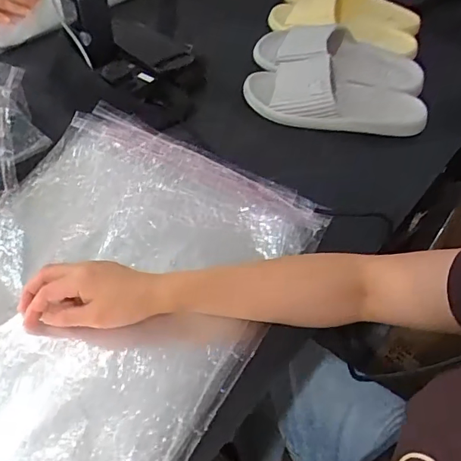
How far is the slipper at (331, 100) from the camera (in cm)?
67.4
